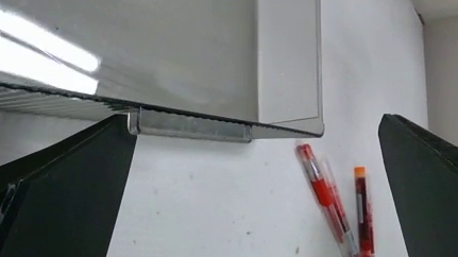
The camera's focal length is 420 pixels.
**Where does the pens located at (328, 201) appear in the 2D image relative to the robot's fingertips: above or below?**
below

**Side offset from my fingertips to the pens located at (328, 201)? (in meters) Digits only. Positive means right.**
0.055

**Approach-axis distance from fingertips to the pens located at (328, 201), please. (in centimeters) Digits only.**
6.1

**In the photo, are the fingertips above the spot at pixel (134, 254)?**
yes

